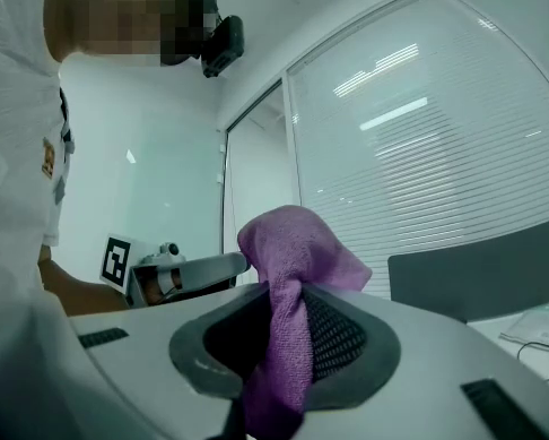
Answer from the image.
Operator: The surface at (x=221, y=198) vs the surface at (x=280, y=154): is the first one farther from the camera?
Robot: yes
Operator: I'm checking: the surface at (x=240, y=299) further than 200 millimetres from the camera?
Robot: no
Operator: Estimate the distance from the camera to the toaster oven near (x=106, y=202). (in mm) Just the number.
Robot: not visible
